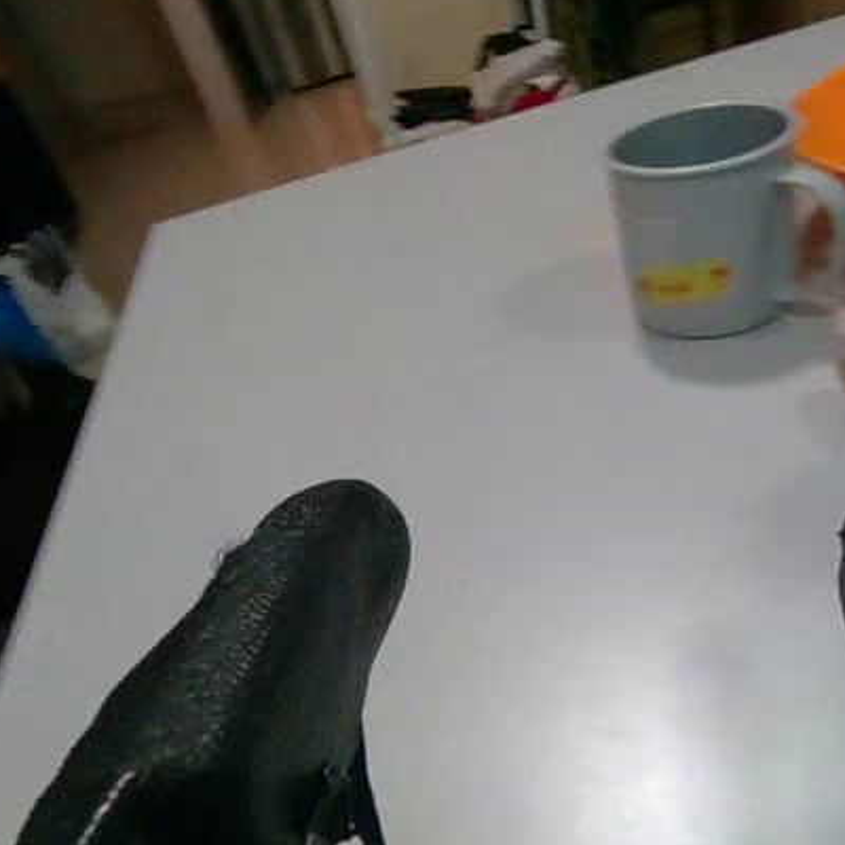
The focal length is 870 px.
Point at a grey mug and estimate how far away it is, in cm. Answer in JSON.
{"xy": [702, 176], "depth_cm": 33.1}
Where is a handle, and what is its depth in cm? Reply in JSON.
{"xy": [839, 201], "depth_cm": 32.8}
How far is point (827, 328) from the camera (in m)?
0.374
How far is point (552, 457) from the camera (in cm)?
34.3
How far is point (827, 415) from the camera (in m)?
0.329
